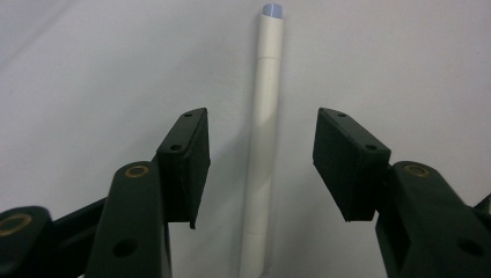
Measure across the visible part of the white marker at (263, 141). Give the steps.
Real span ~ 1.4 cm
Endpoints: (250, 140), (275, 142)
Span in pixels = sqrt((275 - 250)**2 + (142 - 140)**2) = 25 px
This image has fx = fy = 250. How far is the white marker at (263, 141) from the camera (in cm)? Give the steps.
Distance from the camera = focal length * real span / span in pixels = 250 * 1.4 / 25 = 14.0 cm
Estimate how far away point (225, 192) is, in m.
0.144
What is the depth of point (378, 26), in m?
0.142
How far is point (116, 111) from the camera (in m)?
0.143
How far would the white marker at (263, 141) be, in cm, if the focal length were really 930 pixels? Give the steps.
Distance from the camera = focal length * real span / span in pixels = 930 * 1.4 / 25 = 52.1 cm
